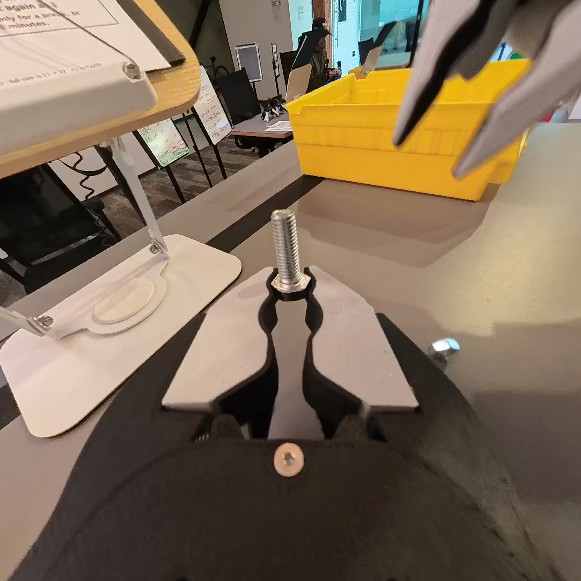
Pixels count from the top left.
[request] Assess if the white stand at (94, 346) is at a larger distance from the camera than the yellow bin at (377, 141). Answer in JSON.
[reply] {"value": false}
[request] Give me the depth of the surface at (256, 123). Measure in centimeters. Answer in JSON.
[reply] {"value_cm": 237.1}
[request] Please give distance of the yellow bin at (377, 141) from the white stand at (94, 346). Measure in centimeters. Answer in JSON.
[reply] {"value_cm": 39.5}
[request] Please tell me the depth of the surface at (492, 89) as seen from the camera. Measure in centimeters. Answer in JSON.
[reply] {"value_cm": 35.6}
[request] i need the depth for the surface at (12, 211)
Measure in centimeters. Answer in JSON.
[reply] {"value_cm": 134.5}
